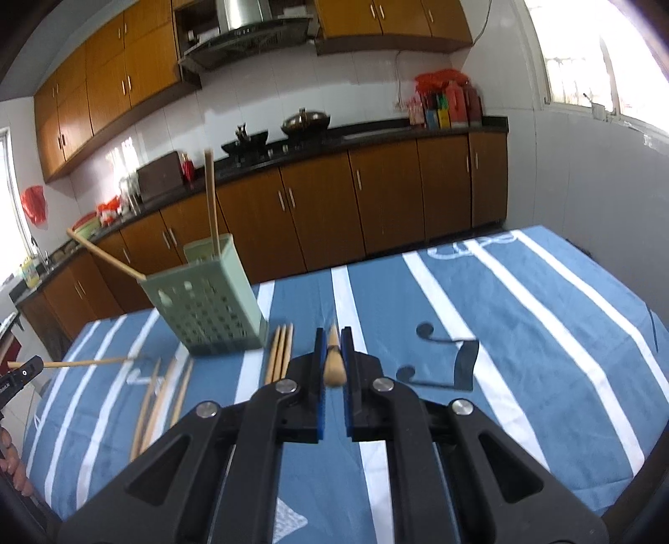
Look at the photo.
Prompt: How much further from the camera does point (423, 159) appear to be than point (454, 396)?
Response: The range offset of point (423, 159) beyond point (454, 396) is 113 cm.

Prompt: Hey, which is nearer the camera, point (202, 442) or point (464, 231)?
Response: Looking at point (202, 442) and point (464, 231), the camera sits closer to point (202, 442).

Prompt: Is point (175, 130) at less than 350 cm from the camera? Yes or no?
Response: Yes

